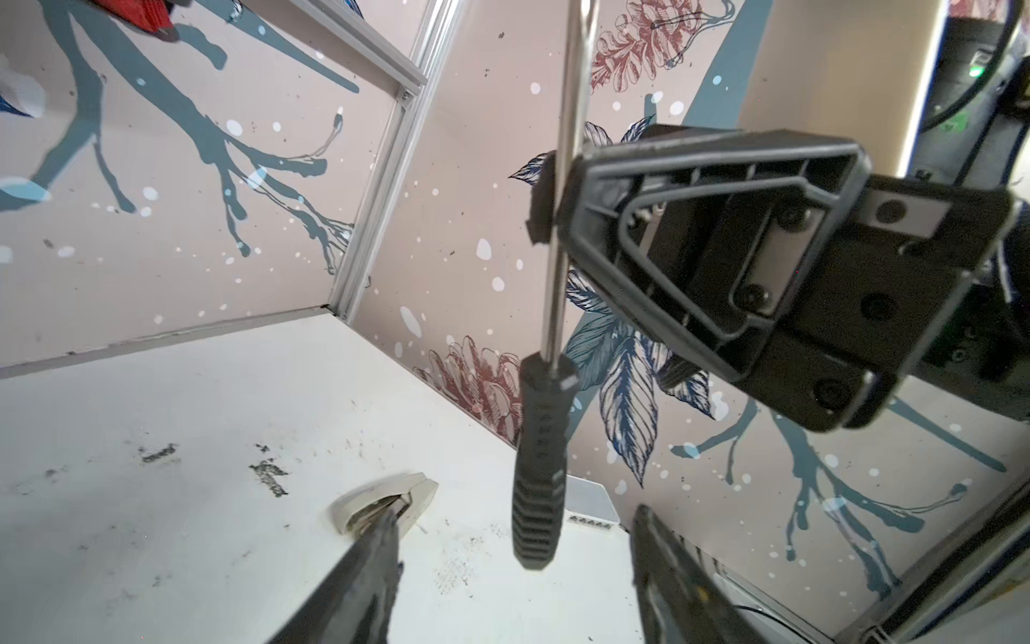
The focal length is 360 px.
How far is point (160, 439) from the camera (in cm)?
34.2
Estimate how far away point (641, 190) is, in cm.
7.6
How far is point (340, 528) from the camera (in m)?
0.350
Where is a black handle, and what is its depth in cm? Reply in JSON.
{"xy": [549, 390], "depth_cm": 8.9}
